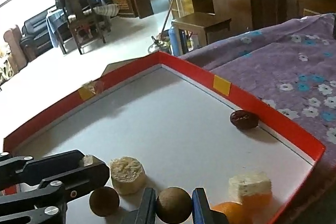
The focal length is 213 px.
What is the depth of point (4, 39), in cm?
275.2
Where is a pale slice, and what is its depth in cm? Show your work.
Location: (128, 175)
Edges: (122, 156), (133, 194)
Size in the image = √((133 − 122)² + (194 − 156)²) = 40 px
True size ≈ 3.2 cm
Distance = focal length × true size / size in the image = 213 × 3.2 / 40 = 17.0 cm
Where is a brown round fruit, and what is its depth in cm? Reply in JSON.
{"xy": [173, 205], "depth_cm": 11.0}
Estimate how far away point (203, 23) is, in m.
1.210
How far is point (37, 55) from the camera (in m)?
3.279
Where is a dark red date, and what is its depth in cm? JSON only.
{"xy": [243, 119], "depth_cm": 20.0}
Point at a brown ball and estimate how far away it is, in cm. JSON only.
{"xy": [104, 201], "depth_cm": 14.7}
